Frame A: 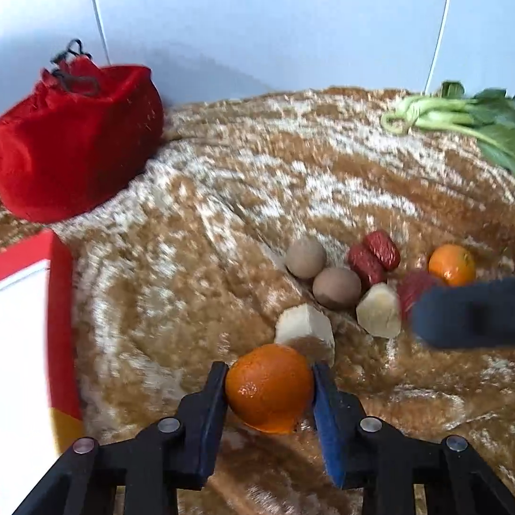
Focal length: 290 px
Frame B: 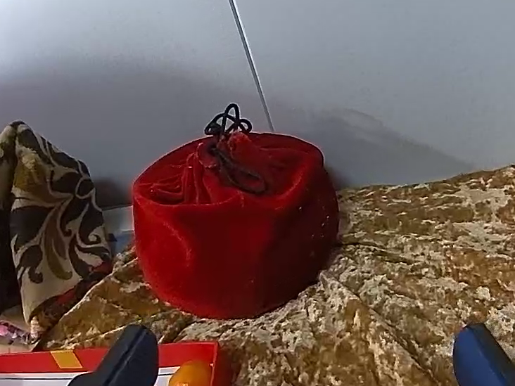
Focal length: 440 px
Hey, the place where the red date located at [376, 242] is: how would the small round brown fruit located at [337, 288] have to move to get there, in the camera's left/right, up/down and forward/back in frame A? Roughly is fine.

Right 30 millimetres / up 28 millimetres / forward 16 millimetres.

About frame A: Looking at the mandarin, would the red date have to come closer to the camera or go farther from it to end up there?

Closer.

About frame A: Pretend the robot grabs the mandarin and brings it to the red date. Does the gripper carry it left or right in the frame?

Right.

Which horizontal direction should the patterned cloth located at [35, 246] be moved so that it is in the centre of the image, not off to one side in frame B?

Right.

